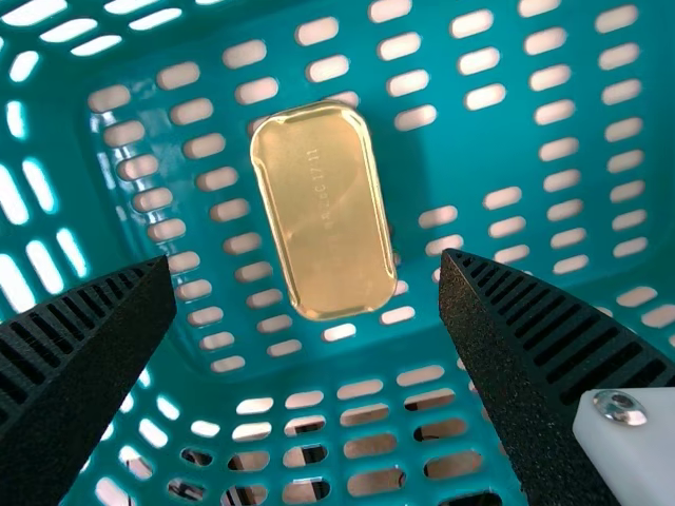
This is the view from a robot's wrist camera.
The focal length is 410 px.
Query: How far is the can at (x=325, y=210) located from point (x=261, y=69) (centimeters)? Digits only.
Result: 8.2
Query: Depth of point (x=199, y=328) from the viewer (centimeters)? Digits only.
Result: 24.1
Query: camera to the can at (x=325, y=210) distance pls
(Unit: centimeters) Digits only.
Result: 16.8
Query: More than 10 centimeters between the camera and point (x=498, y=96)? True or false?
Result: true
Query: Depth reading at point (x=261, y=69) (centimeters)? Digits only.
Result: 19.7
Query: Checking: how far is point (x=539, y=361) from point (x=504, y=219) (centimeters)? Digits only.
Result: 16.2
